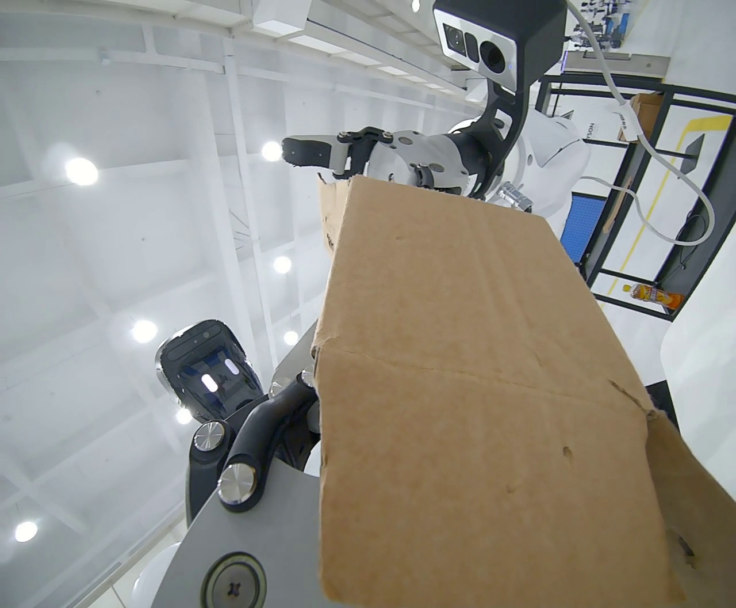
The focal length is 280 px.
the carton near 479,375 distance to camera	5.7 cm
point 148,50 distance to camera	285.7 cm
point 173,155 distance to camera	332.2 cm
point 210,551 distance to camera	5.2 cm
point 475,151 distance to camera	21.2 cm
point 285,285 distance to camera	458.4 cm
